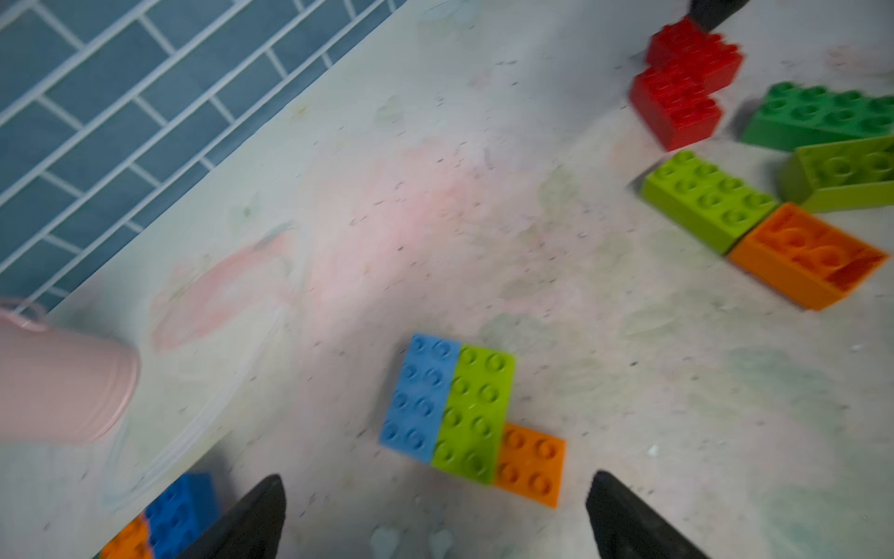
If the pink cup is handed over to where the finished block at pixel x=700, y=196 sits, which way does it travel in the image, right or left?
Right
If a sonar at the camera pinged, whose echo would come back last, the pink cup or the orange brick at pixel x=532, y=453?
The pink cup
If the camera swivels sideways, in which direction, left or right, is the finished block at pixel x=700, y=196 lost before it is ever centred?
Left
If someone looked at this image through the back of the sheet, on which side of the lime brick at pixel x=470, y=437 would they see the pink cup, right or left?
Right
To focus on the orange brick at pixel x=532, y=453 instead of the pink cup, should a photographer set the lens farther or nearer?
Nearer
